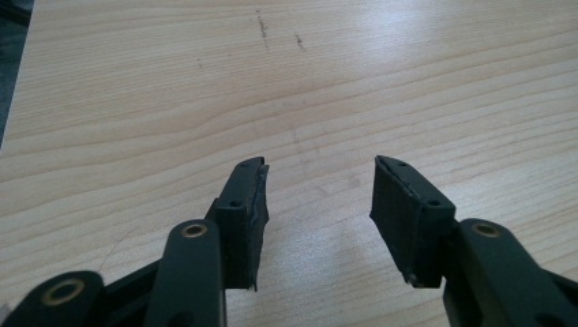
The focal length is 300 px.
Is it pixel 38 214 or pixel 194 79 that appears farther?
pixel 194 79

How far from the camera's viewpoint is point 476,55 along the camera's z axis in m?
0.180

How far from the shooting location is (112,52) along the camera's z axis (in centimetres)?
18.1

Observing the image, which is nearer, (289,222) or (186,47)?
(289,222)

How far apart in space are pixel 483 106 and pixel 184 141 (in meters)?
0.162

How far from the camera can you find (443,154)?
0.147 m

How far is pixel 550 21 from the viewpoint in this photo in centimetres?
19.5

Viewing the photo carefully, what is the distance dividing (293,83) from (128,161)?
0.316 feet

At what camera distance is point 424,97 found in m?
0.164

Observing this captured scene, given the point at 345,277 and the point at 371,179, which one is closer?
the point at 345,277

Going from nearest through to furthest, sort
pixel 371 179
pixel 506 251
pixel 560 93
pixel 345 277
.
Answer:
1. pixel 506 251
2. pixel 345 277
3. pixel 371 179
4. pixel 560 93

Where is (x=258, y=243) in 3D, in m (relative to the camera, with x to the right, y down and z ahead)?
(-0.008, 0.023, 0.083)

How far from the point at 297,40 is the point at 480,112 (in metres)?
0.114

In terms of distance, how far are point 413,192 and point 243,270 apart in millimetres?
49

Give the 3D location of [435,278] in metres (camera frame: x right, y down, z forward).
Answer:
(0.039, 0.031, 0.077)

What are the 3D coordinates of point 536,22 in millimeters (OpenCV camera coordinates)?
(165, -93, 194)

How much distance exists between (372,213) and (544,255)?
0.073 meters

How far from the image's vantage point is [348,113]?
159 millimetres

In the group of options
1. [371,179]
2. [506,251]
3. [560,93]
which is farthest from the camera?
[560,93]

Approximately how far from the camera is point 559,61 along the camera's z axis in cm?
17.7

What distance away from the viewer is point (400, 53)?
0.592ft

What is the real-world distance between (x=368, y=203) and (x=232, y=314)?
2.89 inches

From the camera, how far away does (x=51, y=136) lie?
152mm
